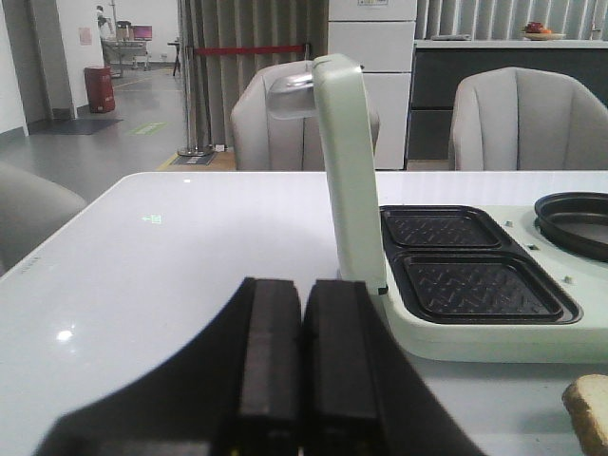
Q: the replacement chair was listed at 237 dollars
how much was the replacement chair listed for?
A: 237 dollars
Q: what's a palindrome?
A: it's a word or phrase that reads the same forwards and backwards, like level.
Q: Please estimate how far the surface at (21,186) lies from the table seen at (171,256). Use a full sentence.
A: The table seen at (171,256) lies at a distance from the surface at (21,186) of about 0.283 m.
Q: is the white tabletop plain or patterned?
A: plain and glossy
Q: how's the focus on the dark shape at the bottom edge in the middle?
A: blurry and out of focus
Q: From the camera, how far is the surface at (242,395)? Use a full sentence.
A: The z-distance from the camera to the surface at (242,395) is 0.075 m.
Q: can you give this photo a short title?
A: pale green stand on a white table
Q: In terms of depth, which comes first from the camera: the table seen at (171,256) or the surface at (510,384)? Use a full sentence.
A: Between the table seen at (171,256) and the surface at (510,384), the one that comes first in depth is the surface at (510,384).
